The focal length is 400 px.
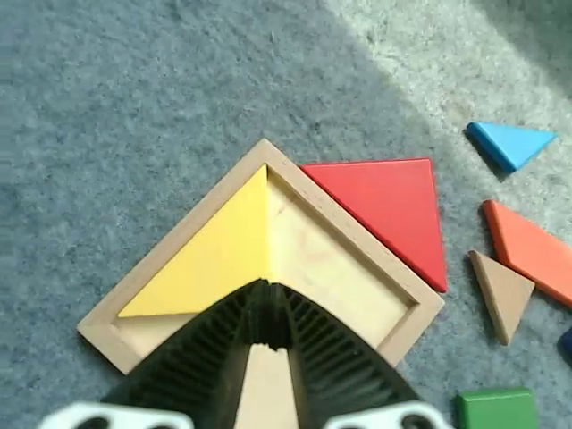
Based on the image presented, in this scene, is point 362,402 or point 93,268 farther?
point 93,268

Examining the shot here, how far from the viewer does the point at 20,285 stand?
18.6 cm

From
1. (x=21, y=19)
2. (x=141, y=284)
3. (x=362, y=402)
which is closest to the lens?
(x=362, y=402)

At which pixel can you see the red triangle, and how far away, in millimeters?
(393, 206), 203 millimeters

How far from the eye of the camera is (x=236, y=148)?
0.207m

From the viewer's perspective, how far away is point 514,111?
228 mm

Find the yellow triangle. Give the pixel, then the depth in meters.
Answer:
(210, 263), 0.188 meters

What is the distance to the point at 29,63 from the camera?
20.2cm

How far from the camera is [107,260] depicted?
0.192 m

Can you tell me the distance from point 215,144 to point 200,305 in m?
0.081

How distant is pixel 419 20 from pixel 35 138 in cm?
21.3

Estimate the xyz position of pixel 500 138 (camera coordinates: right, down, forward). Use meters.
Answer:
(0.107, -0.040, 0.214)

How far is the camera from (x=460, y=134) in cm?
22.2

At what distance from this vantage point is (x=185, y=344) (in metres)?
0.094

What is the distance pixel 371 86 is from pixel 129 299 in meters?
0.164

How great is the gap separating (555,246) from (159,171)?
206 millimetres

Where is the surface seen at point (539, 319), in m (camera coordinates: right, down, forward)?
(0.126, 0.054, 0.210)

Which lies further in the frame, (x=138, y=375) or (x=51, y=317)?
(x=51, y=317)

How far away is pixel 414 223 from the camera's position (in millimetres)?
202
